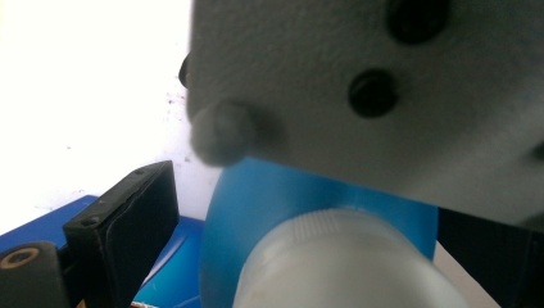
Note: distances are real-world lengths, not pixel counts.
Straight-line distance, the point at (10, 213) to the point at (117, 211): 452mm.
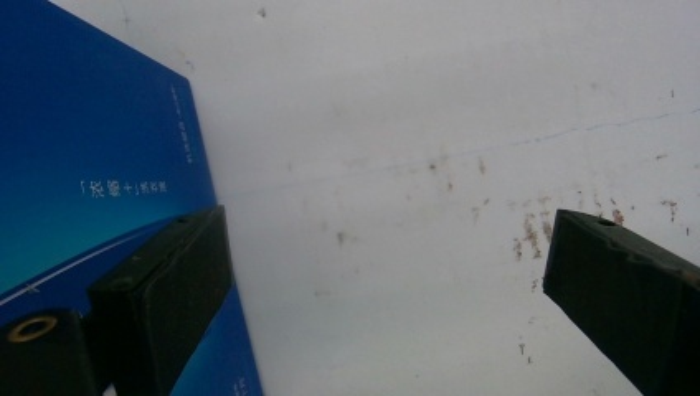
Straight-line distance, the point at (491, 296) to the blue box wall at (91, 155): 235mm.
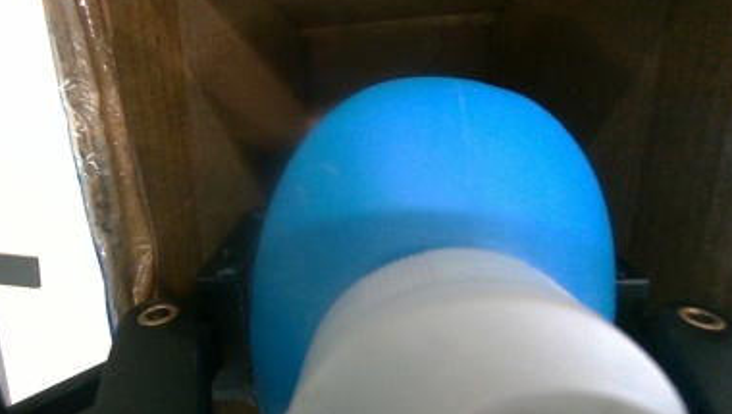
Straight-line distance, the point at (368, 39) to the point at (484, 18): 57mm.
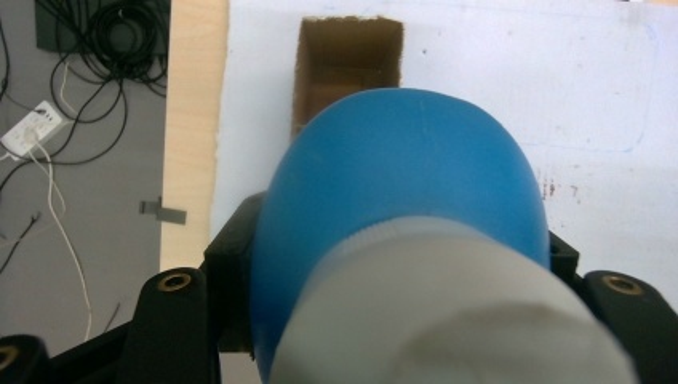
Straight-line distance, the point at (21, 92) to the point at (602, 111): 1594mm.
